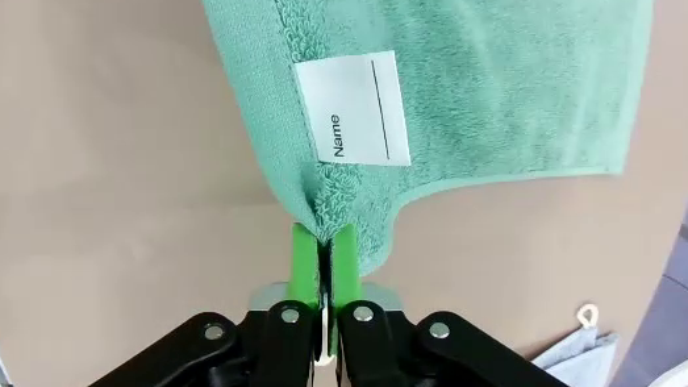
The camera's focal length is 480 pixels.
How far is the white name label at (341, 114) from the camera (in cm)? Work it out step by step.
True span ≈ 2.9 cm
Endpoints: (308, 120), (402, 106)
Span in pixels = √((402 − 308)² + (120 − 106)²) = 95 px
Distance = focal length × true span / span in pixels = 480 × 2.9 / 95 = 14.7 cm
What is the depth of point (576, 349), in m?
0.366
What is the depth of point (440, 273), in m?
0.309
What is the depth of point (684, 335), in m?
2.004
